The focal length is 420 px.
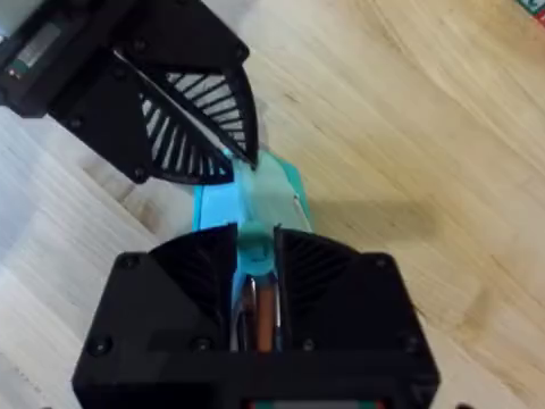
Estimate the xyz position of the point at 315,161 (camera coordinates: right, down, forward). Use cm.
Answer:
(3.2, -3.2, 31.3)

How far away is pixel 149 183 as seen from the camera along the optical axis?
306 mm

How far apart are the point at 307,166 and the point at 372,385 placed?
226mm

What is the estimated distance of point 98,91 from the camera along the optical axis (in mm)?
174

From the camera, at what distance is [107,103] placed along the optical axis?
17.7 centimetres

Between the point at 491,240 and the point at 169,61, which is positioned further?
the point at 491,240

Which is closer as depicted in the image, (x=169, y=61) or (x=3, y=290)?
(x=169, y=61)

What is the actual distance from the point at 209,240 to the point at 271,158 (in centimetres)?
9.6

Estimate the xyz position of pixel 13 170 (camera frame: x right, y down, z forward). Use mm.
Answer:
(-195, -25, 302)

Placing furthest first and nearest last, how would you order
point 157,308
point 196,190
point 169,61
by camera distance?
1. point 196,190
2. point 169,61
3. point 157,308

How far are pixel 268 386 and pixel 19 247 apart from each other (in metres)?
0.28

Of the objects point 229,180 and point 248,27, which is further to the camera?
point 248,27

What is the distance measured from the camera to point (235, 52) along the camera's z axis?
0.635ft

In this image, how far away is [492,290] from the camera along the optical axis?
0.32m

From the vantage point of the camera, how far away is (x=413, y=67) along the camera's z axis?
32.2 centimetres

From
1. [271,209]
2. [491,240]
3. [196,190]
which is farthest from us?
[491,240]

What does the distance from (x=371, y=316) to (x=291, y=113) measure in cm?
21.8

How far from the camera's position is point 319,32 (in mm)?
320

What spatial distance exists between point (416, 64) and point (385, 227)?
128 millimetres

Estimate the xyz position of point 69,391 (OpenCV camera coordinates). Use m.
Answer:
(-0.144, 0.133, 0.291)

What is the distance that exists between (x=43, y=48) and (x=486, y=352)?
335mm

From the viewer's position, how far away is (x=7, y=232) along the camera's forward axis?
29.9 centimetres

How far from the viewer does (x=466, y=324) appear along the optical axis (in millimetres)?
312
